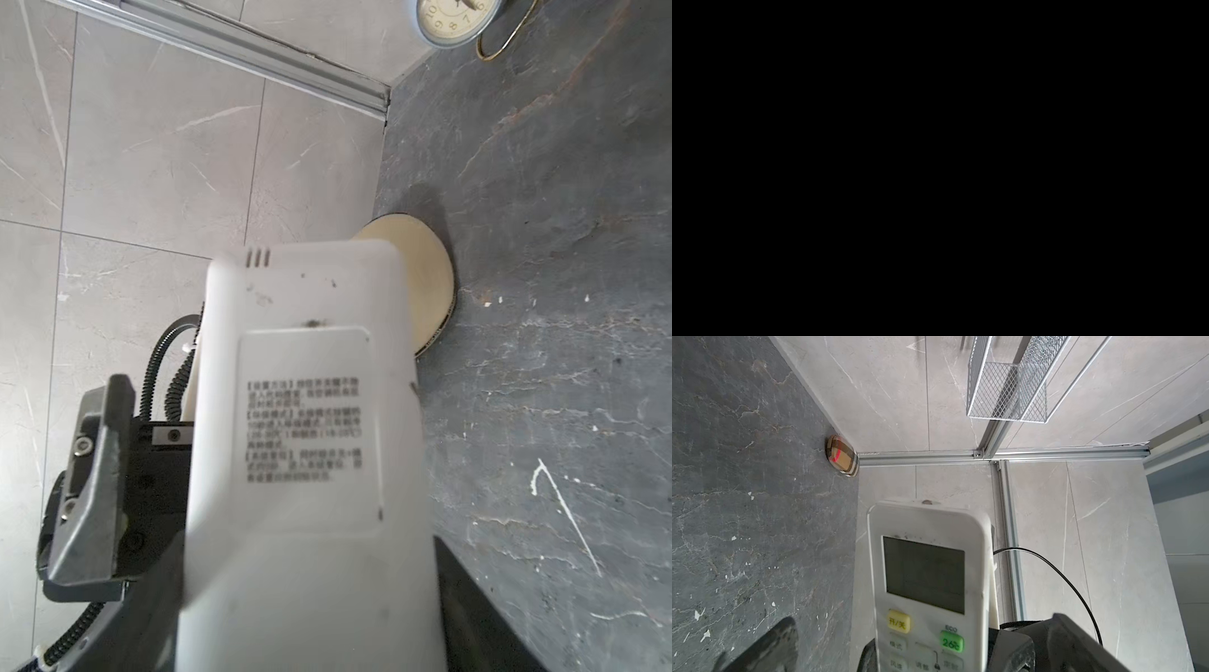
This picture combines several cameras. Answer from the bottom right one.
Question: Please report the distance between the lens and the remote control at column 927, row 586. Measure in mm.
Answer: 114

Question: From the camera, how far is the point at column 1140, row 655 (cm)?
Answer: 78.7

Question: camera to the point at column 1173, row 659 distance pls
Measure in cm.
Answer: 78.7

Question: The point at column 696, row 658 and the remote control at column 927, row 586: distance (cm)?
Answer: 28.2

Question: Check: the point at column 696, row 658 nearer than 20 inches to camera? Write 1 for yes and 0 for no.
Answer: 1

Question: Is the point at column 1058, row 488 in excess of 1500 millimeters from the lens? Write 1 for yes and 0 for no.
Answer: 0

